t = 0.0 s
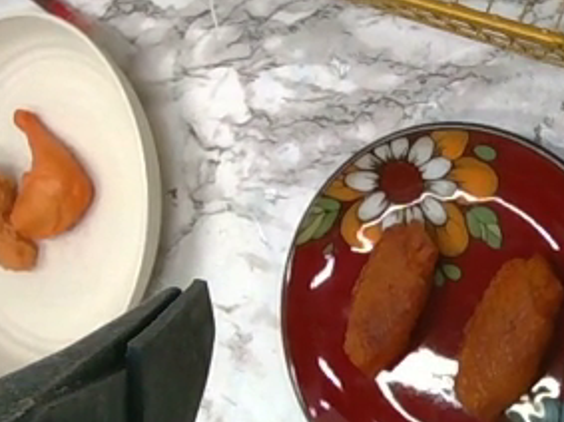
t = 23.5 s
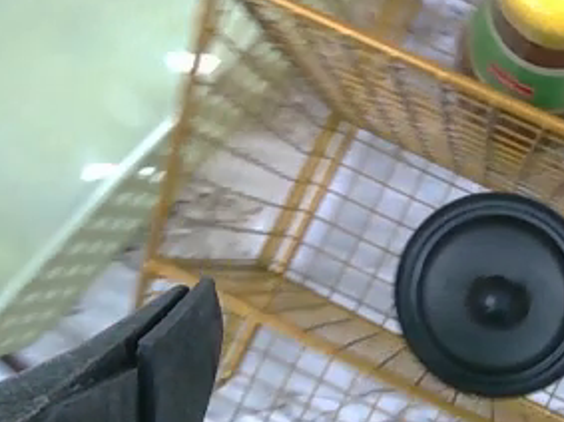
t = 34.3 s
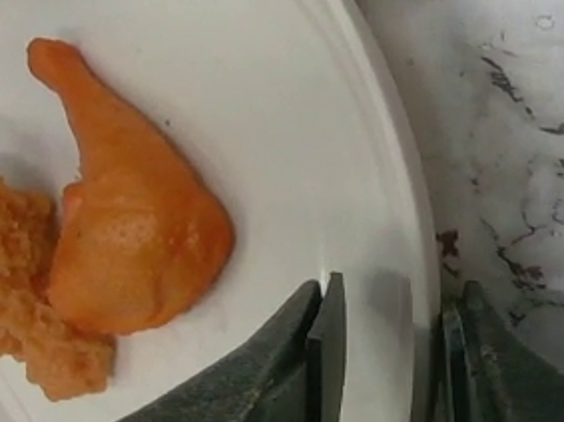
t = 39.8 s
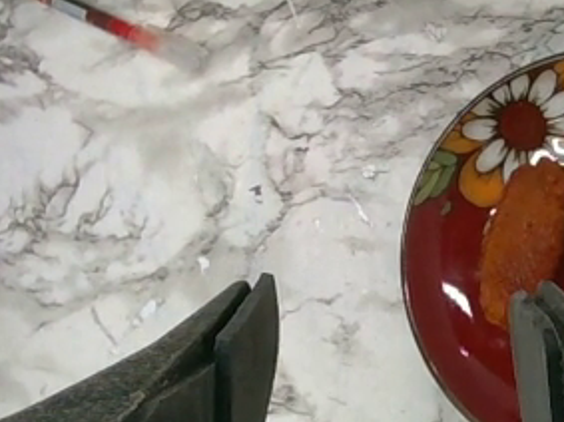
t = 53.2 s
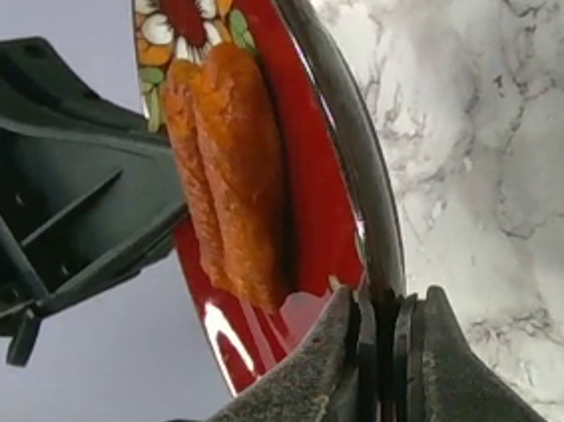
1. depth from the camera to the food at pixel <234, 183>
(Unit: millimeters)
191mm
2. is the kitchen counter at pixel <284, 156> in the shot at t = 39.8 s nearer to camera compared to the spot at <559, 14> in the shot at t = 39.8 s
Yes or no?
no
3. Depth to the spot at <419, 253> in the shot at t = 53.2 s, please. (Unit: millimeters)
406mm
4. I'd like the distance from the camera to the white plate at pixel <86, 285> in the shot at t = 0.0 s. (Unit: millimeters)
451mm
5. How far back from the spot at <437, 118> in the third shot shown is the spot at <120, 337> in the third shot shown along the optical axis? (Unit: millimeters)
69mm
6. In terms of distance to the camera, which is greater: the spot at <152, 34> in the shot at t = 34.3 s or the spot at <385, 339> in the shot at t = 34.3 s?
the spot at <152, 34> in the shot at t = 34.3 s
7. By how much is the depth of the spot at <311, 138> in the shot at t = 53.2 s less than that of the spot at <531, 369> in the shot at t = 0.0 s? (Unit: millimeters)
103mm
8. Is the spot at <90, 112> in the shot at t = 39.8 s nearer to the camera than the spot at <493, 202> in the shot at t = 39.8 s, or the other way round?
the spot at <493, 202> in the shot at t = 39.8 s
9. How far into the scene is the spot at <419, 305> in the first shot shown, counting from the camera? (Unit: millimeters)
308mm
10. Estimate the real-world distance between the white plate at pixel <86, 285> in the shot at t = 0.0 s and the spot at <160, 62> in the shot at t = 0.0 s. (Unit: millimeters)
129mm
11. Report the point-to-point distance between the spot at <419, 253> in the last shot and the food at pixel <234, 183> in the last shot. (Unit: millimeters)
232mm
